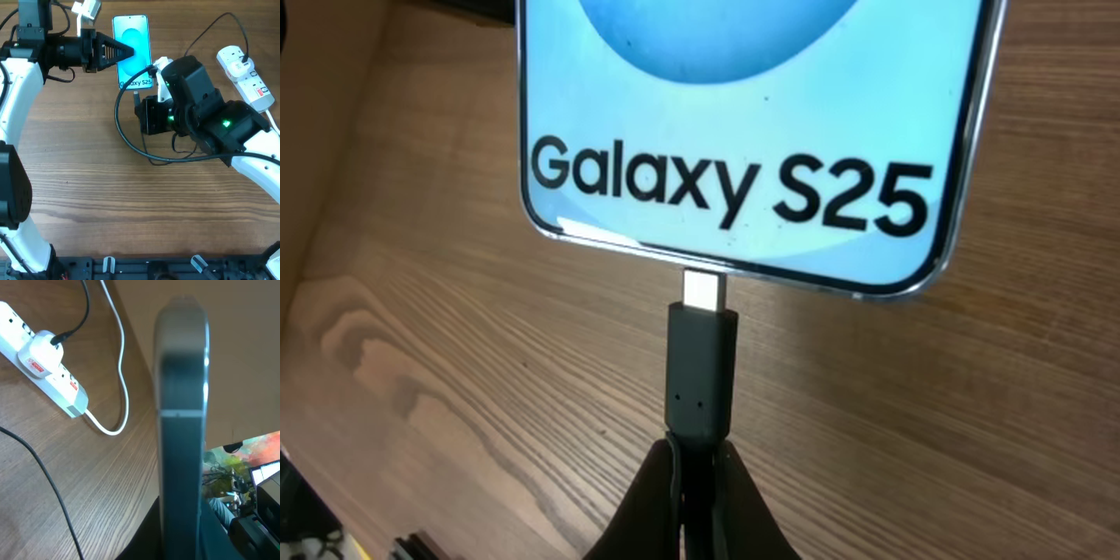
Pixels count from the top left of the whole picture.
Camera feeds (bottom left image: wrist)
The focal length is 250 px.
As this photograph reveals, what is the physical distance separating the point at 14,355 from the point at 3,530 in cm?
23.4

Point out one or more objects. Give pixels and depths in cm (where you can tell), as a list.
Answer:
- phone [183,396]: 4.7 cm
- cord [120,372]
- socket [19,338]: 39.3 cm

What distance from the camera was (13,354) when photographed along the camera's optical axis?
0.393 metres

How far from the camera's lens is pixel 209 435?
962 millimetres

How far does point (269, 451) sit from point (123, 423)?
87.54 inches

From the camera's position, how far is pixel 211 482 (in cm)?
235.0

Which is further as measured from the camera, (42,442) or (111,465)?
(111,465)

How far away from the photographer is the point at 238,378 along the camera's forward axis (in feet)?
2.773

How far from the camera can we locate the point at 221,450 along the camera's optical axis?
2.495 m

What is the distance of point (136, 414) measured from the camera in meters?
0.740

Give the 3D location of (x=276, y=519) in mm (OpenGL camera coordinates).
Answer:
(88, -65, -151)

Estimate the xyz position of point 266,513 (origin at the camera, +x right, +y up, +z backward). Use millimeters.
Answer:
(87, -65, -162)

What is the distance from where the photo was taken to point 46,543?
371mm

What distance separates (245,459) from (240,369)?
1.897 metres

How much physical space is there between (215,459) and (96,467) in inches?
86.01

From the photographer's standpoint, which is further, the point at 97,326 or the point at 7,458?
the point at 97,326

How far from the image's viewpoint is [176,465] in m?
0.053
